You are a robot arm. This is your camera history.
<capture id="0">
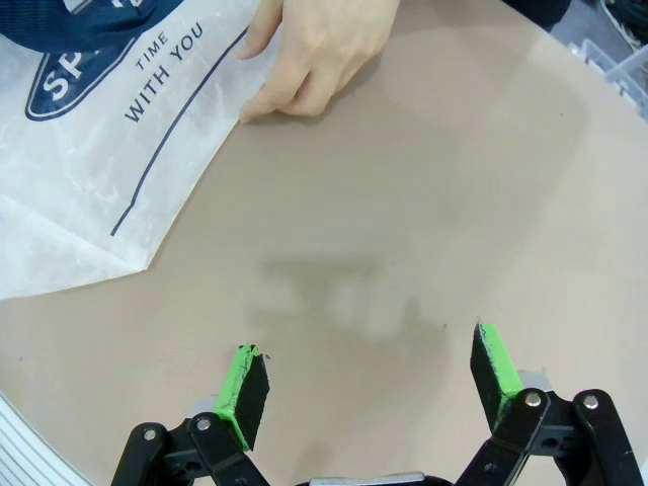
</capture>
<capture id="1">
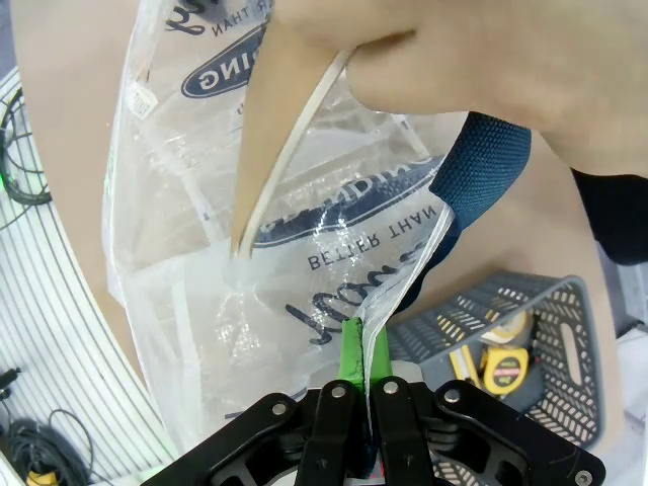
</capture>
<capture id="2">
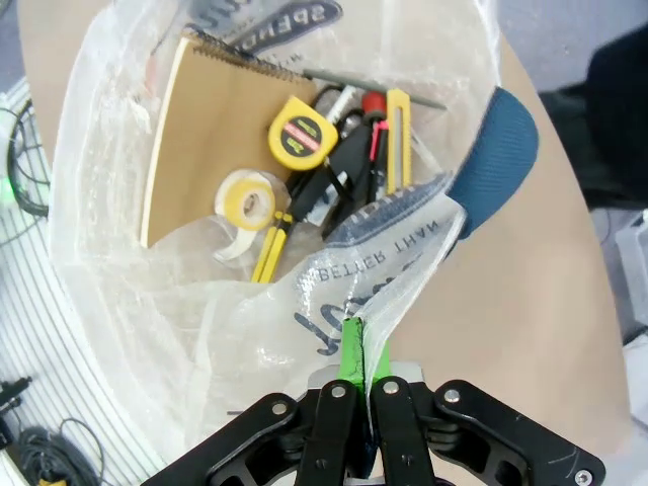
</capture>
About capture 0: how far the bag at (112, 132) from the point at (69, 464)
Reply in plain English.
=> The real-world distance between the bag at (112, 132) and the point at (69, 464) is approximately 270 mm.
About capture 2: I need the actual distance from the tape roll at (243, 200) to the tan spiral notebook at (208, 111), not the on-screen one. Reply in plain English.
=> Measured point to point, the tape roll at (243, 200) and the tan spiral notebook at (208, 111) are 94 mm apart.
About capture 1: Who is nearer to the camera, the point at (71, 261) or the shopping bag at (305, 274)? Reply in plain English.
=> Of the point at (71, 261) and the shopping bag at (305, 274), the camera is closer to the shopping bag at (305, 274).
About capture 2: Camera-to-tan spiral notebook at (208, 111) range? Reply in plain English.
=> The tan spiral notebook at (208, 111) appears at a camera distance of 242 mm.
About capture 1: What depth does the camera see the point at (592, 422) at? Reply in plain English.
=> The point at (592, 422) sits 295 mm from the camera.
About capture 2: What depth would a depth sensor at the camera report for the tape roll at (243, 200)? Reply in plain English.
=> The tape roll at (243, 200) sits 317 mm from the camera.
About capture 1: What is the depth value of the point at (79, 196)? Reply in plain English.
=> From the look of it, the point at (79, 196) is 364 mm from the camera.
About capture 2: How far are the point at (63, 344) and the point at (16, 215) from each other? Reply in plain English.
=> Going straight from the point at (63, 344) to the point at (16, 215) covers 261 mm.
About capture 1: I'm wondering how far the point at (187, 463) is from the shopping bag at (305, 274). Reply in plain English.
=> The direct distance between the shopping bag at (305, 274) and the point at (187, 463) works out to 131 mm.
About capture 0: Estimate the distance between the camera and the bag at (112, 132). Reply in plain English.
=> From where the picture was taken, the bag at (112, 132) is about 170 mm away.
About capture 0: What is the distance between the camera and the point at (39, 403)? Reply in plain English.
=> The point at (39, 403) is at a depth of 223 mm.
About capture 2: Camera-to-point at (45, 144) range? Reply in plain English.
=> The camera is separated from the point at (45, 144) by 371 mm.
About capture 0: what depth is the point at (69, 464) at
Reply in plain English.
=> Seen from the camera, the point at (69, 464) lies at a depth of 218 mm.
